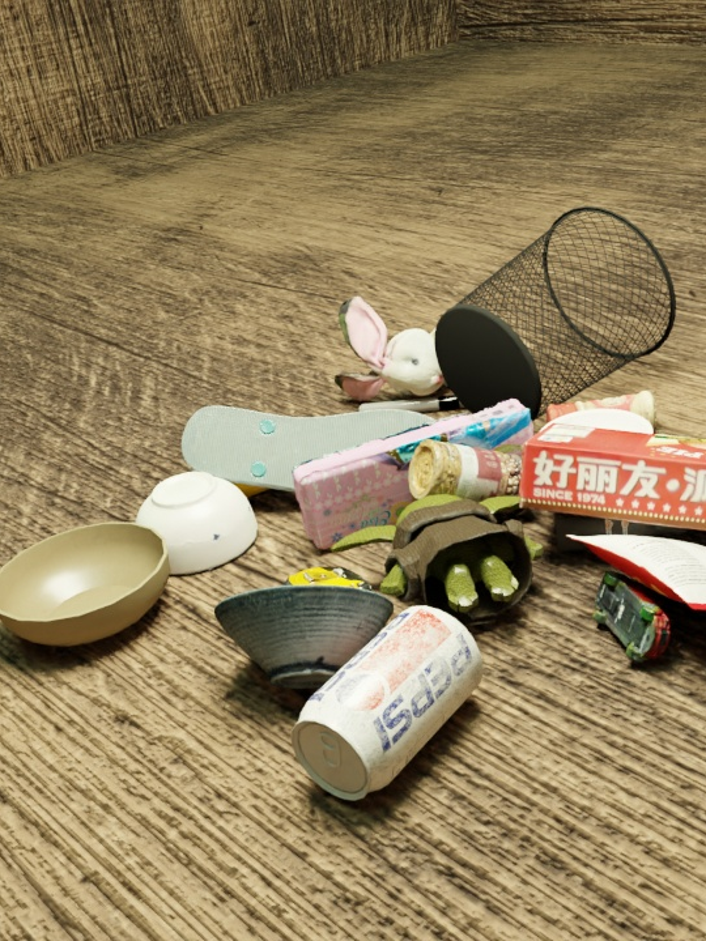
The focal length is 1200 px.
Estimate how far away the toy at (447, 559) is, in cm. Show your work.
Edge pixels: (331, 549), (538, 552)
Actual span ≈ 17.1 cm
Span in pixels = √((538 - 331)² + (552 - 549)²) = 207 px
Distance from the camera = focal length · actual span / span in pixels = 1200 · 17.1 / 207 = 99.1 cm
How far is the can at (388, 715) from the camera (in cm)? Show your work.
Edge pixels: (310, 778), (465, 625)
Actual span ≈ 15.2 cm
Span in pixels = √((465 - 310)² + (778 - 625)²) = 218 px
Distance from the camera = focal length · actual span / span in pixels = 1200 · 15.2 / 218 = 83.7 cm
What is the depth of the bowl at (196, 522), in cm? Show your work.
Edge pixels: (168, 477), (227, 563)
Actual span ≈ 9.8 cm
Span in pixels = √((227 - 168)² + (563 - 477)²) = 104 px
Distance from the camera = focal length · actual span / span in pixels = 1200 · 9.8 / 104 = 113.1 cm
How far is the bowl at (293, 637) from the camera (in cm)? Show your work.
Edge pixels: (215, 612), (393, 612)
Actual span ≈ 13.5 cm
Span in pixels = 393 - 215 = 178 px
Distance from the camera = focal length · actual span / span in pixels = 1200 · 13.5 / 178 = 91.0 cm
